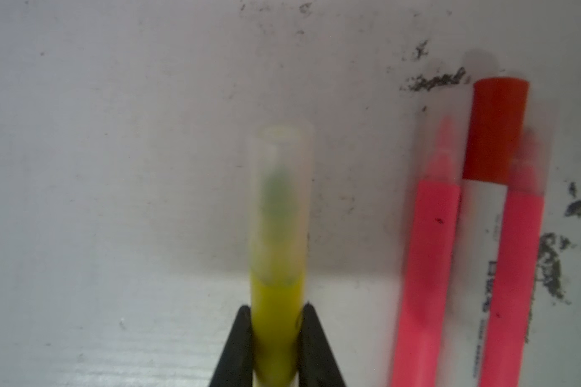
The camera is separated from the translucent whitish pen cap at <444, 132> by 115 mm.
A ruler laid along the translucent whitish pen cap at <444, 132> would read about 38 mm.
